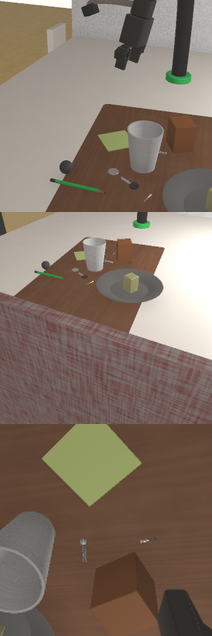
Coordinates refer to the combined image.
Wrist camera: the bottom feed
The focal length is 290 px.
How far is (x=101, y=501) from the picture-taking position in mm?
335

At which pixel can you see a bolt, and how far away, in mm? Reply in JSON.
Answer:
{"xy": [84, 550], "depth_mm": 364}

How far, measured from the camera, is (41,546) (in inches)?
11.51

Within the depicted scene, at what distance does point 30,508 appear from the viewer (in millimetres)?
345

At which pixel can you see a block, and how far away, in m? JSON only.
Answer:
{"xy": [125, 597], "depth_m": 0.309}

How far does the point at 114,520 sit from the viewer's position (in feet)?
1.138

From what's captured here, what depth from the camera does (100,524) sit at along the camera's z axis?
35.0 centimetres

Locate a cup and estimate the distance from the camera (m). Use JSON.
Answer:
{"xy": [10, 568], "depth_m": 0.334}

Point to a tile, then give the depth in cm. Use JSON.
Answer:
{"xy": [91, 457], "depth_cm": 30.8}

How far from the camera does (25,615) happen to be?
42.8 centimetres

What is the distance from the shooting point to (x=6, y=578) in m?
0.322

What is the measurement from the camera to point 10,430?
0.299 meters
